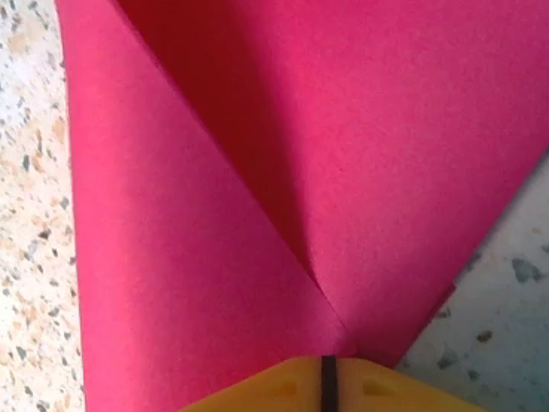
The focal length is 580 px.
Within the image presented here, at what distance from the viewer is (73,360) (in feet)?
0.413

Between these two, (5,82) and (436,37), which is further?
(5,82)

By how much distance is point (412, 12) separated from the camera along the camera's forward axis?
0.267 feet

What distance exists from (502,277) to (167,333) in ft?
0.186

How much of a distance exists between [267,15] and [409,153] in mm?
32

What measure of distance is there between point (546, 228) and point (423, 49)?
0.031 meters

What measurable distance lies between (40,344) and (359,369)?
0.077 m

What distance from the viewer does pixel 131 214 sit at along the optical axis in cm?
10.4

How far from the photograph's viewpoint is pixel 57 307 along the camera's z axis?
12.6cm

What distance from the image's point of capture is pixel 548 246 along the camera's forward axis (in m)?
0.079

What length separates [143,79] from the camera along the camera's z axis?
101mm

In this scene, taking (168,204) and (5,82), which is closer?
(168,204)

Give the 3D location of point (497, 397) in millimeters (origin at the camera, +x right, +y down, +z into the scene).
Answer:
(33, 29, 85)

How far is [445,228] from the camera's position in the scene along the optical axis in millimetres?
84

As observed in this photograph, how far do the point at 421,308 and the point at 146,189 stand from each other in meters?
0.050

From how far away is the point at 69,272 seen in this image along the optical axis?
0.404 feet

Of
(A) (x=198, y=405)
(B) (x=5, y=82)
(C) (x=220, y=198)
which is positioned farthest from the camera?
(B) (x=5, y=82)

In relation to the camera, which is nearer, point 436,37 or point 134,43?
point 436,37

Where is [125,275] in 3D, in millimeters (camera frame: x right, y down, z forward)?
(-26, 12, 106)

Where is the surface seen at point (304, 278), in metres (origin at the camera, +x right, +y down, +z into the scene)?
(0.005, 0.012, 0.094)

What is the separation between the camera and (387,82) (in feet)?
0.276

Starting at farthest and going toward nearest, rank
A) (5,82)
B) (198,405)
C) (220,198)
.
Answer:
(5,82) → (220,198) → (198,405)
